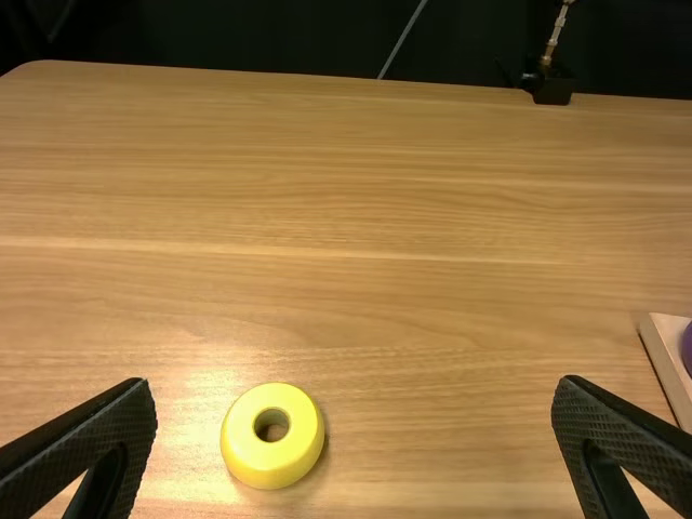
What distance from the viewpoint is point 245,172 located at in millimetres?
383

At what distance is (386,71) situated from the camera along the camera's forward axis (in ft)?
1.956

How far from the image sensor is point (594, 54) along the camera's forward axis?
0.577m

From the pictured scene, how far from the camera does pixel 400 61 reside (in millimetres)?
589

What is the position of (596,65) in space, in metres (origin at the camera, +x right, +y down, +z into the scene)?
(0.344, -0.268, 0.584)

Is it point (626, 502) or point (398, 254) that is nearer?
point (626, 502)

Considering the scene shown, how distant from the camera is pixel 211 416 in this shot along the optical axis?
0.214 meters

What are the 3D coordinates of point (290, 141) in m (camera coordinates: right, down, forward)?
(-0.061, -0.118, 0.431)

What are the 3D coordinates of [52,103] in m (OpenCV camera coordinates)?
(-0.326, -0.169, 0.460)

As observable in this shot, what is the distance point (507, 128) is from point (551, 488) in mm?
396

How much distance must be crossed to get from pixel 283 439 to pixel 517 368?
0.142 metres

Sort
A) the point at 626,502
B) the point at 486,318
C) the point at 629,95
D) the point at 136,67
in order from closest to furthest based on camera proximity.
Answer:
the point at 626,502, the point at 486,318, the point at 136,67, the point at 629,95

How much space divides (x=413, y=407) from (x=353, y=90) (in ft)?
1.405

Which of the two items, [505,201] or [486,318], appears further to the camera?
[505,201]

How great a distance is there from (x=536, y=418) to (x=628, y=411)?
17.7 centimetres

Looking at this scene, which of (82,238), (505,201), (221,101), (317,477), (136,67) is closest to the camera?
(317,477)

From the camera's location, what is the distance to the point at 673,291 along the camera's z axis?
0.999ft

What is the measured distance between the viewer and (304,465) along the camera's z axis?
0.610 feet

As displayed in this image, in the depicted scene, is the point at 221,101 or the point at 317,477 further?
the point at 221,101

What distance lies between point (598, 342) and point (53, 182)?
434mm

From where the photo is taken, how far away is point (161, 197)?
0.348 metres

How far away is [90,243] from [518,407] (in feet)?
0.991

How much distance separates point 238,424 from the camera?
7.57 inches
